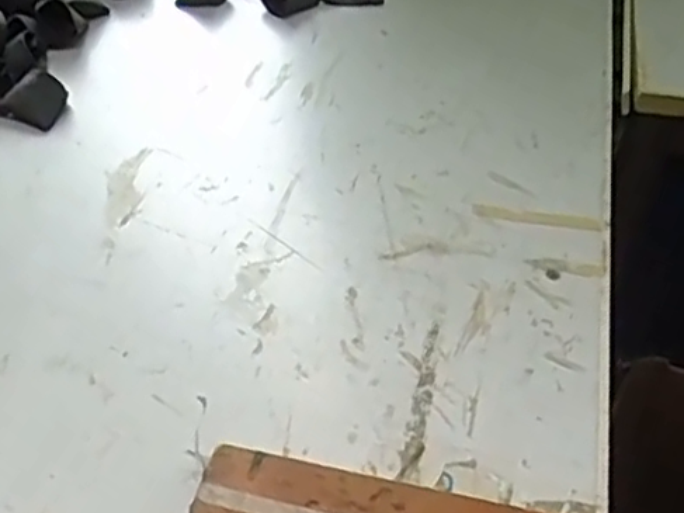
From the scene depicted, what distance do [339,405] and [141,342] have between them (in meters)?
0.116

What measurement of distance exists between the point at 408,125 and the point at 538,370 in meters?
0.216

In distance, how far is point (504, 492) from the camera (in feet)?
1.305

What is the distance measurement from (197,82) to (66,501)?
34.9cm

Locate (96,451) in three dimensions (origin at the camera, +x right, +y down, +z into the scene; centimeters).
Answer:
(-12.1, 9.6, 41.8)

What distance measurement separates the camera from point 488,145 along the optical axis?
0.568m

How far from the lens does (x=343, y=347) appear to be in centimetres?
45.8

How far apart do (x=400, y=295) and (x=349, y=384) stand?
0.068m

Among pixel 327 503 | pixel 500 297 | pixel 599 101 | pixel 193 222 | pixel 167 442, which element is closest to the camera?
pixel 327 503

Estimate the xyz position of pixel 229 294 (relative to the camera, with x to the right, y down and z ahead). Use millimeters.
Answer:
(-64, 22, 483)

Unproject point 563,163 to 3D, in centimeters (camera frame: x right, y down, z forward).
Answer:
(14.4, -6.0, 55.3)

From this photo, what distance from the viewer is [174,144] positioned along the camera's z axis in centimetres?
58.1

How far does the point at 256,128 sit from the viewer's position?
1.934 feet

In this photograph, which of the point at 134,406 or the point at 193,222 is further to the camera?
the point at 193,222

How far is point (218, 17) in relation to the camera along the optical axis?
27.88 inches

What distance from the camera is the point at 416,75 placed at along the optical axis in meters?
0.625

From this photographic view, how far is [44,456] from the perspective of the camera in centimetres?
41.6

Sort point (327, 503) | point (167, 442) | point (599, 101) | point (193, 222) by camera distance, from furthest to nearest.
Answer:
point (599, 101) > point (193, 222) > point (167, 442) > point (327, 503)

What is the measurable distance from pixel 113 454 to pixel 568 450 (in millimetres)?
222

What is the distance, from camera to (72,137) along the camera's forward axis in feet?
1.950

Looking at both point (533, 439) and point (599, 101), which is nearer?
point (533, 439)

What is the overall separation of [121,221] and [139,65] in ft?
0.613

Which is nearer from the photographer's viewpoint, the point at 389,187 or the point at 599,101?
the point at 389,187
